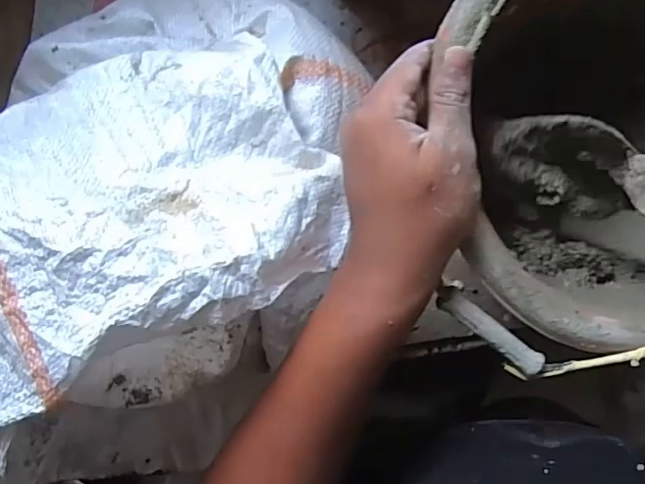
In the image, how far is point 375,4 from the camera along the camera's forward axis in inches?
19.76

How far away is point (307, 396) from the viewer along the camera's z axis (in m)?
0.322

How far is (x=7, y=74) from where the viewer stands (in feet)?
1.624

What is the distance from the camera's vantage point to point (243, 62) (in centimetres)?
37.6

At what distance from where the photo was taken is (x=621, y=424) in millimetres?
1392

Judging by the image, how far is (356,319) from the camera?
315 millimetres

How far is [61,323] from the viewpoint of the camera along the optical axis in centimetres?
28.9

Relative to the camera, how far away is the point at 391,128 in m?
0.307

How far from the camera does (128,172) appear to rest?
1.121ft
